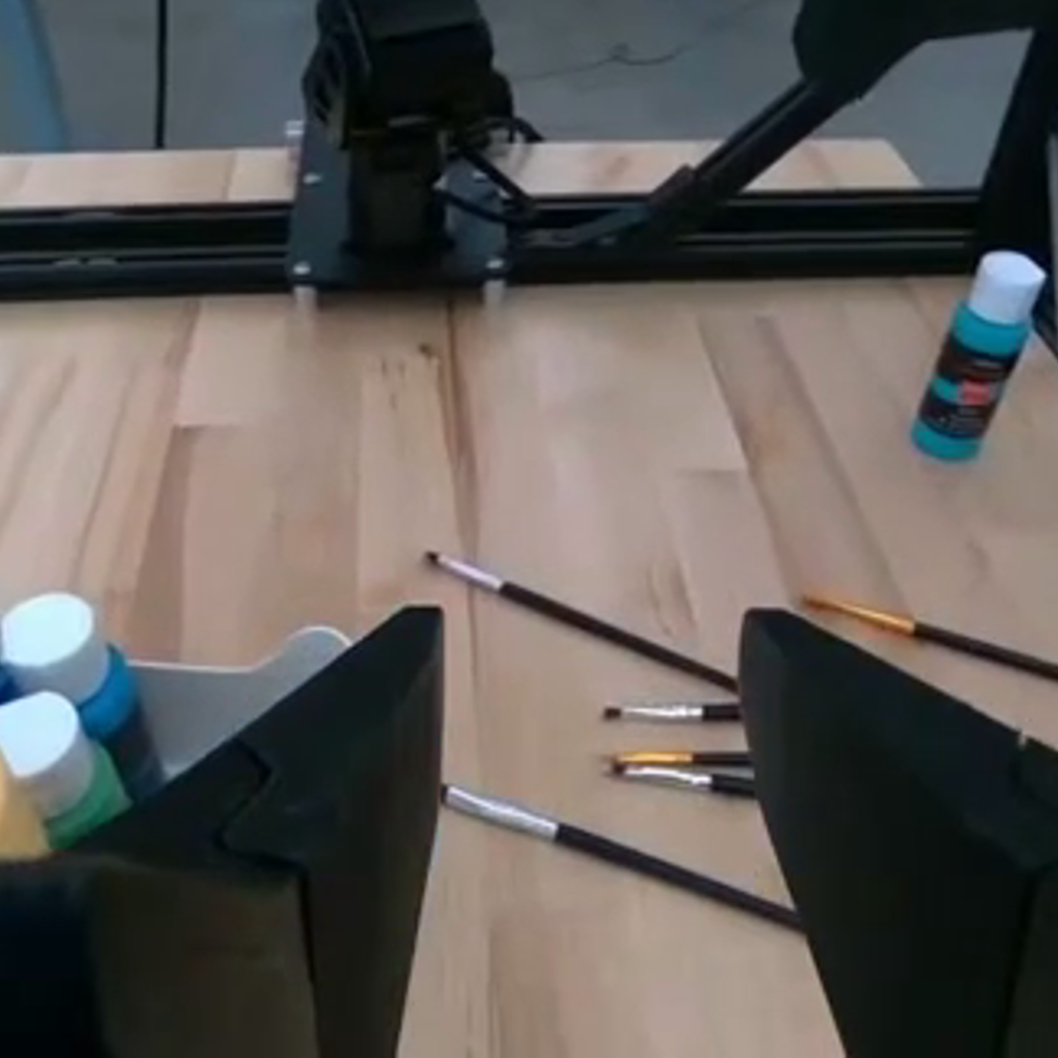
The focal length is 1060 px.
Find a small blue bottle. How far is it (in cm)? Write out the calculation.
Location: (991, 324)
Opposite edges: (934, 456), (1022, 256)
Span in the image = √((1022 - 934)² + (456 - 256)²) = 219 px
Actual span ≈ 10.3 cm
Depth = focal length × actual span / span in the image = 1060 × 10.3 / 219 = 49.9 cm
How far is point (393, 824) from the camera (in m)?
0.08
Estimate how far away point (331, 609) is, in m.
0.44
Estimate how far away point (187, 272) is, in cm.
60.1
